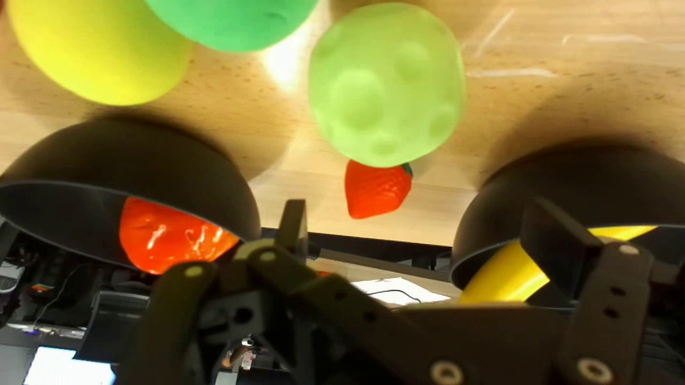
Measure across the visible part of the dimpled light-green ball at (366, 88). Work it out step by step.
True size ~ 5.9 cm
Edge pixels: (309, 102), (463, 66)
Size in the image = sqrt((463 - 309)**2 + (102 - 66)**2) = 158 px
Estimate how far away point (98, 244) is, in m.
0.322
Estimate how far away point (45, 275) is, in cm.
376.5
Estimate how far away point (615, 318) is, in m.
0.081
